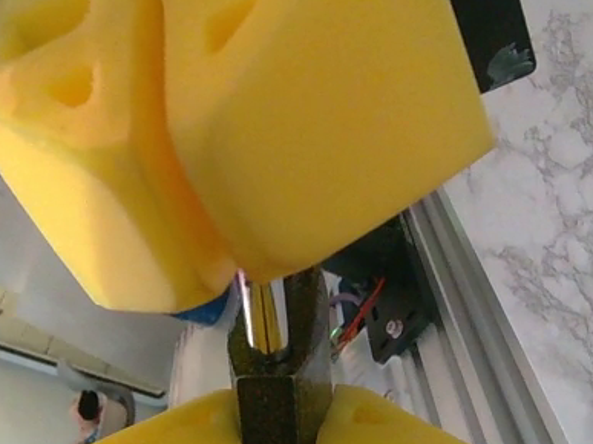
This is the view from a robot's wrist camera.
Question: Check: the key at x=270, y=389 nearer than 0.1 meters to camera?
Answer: Yes

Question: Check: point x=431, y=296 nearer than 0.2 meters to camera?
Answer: No

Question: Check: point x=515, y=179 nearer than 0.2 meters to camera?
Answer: No

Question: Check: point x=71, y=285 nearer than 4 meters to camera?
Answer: Yes

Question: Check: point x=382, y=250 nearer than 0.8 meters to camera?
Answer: Yes

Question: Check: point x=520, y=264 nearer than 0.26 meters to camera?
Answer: No

